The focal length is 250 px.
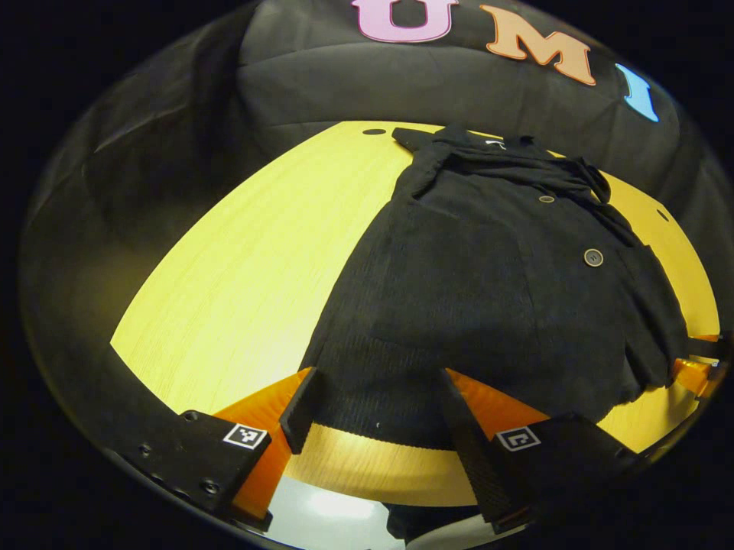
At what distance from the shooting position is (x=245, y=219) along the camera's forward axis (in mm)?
259

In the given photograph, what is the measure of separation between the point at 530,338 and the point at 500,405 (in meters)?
0.076

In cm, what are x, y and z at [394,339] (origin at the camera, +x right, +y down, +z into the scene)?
(1.8, 4.8, 15.2)

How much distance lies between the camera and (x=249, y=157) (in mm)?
755

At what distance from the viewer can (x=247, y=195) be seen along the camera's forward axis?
0.299 meters

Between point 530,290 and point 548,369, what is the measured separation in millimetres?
74

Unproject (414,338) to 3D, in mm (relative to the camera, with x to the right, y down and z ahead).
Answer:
(30, 47, 151)

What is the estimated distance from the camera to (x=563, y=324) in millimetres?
137

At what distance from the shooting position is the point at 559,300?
0.491 feet

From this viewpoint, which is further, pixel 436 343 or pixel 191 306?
pixel 191 306

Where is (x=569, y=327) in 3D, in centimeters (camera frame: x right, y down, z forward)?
(15.4, 4.6, 13.4)

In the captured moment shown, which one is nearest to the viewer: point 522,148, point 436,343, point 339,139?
point 436,343

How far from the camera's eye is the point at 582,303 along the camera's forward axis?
14.2cm

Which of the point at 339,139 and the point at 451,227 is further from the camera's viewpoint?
the point at 339,139

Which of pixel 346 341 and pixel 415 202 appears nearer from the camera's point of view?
pixel 346 341

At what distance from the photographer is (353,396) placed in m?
0.129

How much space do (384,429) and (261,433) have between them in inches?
3.07

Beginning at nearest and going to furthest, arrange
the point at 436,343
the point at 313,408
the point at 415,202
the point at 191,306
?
1. the point at 313,408
2. the point at 436,343
3. the point at 191,306
4. the point at 415,202

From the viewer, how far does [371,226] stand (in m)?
0.221

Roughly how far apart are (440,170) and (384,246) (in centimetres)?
16.3

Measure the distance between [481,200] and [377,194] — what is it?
0.120 metres

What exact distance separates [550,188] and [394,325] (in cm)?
31.0

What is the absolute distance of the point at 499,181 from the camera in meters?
0.266
